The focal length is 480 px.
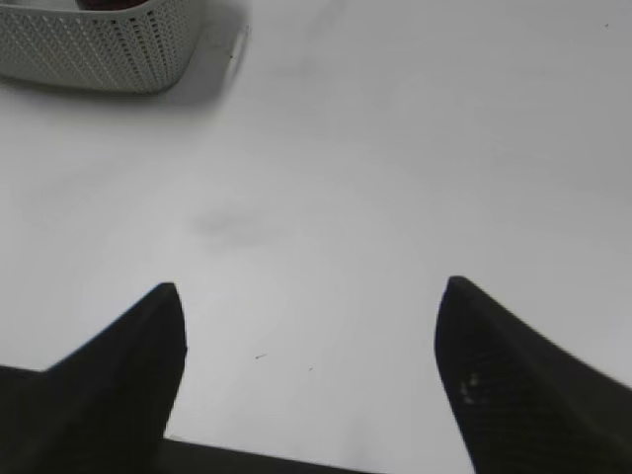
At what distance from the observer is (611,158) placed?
349mm

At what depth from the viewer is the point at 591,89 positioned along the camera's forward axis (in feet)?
1.242

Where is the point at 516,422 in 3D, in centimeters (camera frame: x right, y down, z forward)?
(3.3, 3.4, 8.2)

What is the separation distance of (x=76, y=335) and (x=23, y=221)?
9.7 centimetres

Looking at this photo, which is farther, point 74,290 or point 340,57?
point 340,57

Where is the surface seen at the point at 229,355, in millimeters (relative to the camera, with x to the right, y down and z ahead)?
(-53, 82, 289)

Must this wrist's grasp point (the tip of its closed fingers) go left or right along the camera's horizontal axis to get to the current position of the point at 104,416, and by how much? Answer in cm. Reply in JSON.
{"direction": "left", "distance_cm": 3.3}

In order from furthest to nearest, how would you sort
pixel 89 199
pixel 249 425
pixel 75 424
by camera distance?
pixel 89 199 → pixel 249 425 → pixel 75 424

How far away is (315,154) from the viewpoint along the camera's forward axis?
358 mm

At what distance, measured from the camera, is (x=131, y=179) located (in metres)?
0.352

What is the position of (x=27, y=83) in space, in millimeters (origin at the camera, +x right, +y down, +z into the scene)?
(-237, -110, 397)

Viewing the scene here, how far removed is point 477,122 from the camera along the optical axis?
1.205 feet

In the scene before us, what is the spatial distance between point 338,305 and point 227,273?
7.5cm

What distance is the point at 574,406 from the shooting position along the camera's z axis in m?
0.069

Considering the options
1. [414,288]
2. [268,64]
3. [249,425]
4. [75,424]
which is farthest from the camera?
[268,64]

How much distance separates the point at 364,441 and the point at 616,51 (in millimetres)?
360

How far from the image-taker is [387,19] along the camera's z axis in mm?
421

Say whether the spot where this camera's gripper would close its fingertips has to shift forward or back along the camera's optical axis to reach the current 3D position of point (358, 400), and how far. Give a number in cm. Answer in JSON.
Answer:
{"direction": "forward", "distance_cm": 15.5}

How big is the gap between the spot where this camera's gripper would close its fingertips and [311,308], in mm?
184

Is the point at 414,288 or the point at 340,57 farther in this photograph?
the point at 340,57

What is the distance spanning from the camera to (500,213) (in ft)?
1.084

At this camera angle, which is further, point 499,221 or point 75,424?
point 499,221

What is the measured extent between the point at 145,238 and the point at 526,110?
0.966 feet

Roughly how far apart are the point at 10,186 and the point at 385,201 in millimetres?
269

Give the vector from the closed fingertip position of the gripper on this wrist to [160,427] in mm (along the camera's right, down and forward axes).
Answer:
(-32, 19, -17)

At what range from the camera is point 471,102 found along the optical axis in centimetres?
37.6
